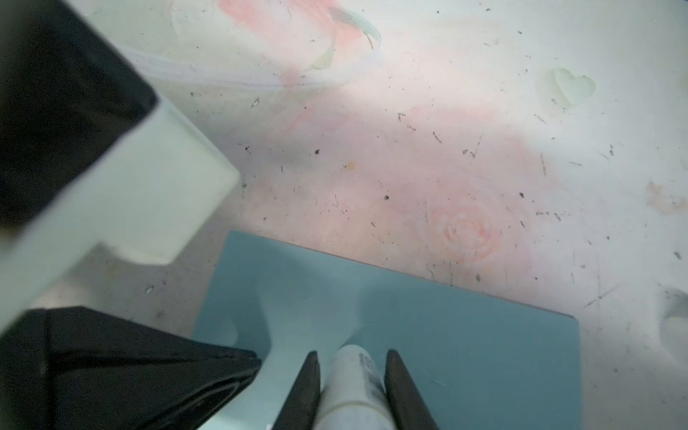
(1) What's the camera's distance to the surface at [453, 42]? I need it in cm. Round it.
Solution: About 21 centimeters.
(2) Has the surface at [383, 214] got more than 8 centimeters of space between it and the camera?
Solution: Yes.
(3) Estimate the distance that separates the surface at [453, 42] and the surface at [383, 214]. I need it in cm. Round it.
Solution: About 16 centimeters.
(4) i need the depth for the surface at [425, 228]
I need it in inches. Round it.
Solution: About 6 inches.
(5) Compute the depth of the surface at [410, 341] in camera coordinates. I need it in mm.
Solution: About 139 millimeters.
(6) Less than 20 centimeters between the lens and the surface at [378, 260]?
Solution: Yes.
